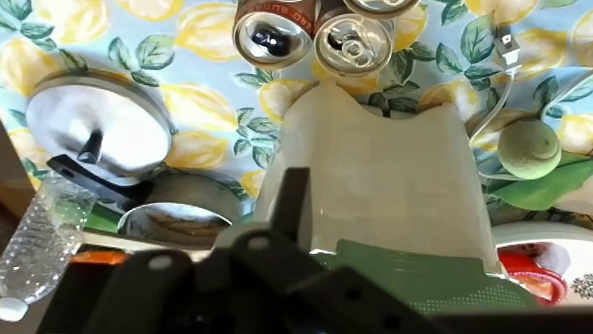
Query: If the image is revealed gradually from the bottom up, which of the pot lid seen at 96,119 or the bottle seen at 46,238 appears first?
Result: The bottle.
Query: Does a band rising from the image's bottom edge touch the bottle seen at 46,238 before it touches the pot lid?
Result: Yes.
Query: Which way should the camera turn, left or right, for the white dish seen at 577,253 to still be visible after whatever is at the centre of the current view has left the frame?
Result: Right.
